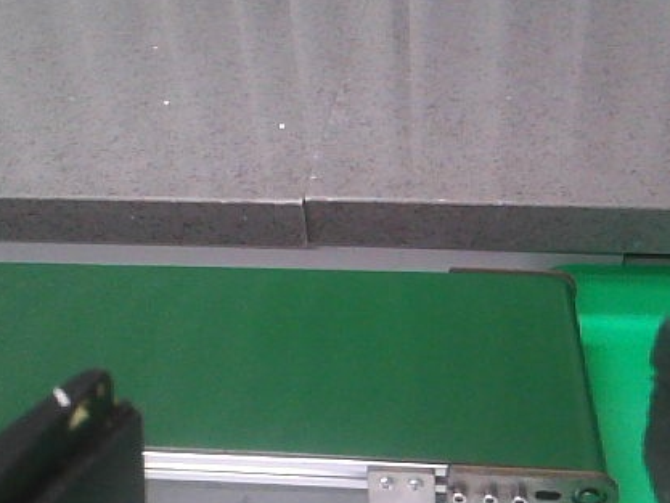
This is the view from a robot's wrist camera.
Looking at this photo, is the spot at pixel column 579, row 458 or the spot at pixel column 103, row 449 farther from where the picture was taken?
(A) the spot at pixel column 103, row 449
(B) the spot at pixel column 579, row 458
(B) the spot at pixel column 579, row 458
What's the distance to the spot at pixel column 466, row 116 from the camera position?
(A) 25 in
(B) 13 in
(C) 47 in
(A) 25 in
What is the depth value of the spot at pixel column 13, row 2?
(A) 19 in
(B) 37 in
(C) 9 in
(B) 37 in
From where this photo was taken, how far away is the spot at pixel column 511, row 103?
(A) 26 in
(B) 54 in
(A) 26 in
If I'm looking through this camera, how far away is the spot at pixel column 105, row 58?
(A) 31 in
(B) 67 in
(A) 31 in
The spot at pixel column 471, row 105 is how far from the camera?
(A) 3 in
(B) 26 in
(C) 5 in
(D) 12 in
(B) 26 in
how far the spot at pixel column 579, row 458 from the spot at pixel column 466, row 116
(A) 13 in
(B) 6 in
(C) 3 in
(A) 13 in
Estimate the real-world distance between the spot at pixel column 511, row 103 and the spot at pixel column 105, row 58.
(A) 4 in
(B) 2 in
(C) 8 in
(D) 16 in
(D) 16 in
